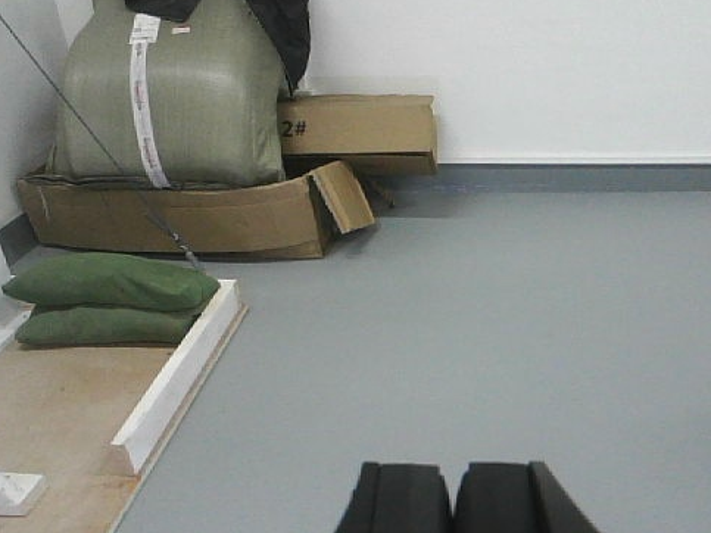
**Let's figure out how wide the green sack seen at 75,279 is.**
0.4 feet

**Find the distance between the green sack seen at 75,279 and the camera.**
5.8 feet

